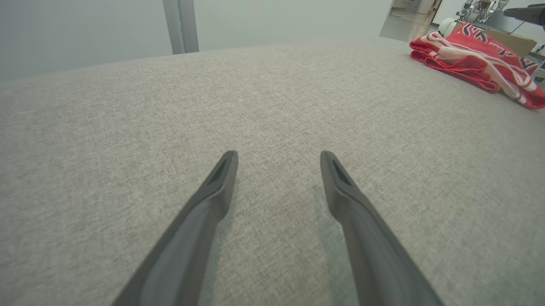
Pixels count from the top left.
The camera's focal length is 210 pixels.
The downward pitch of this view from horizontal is 44°.
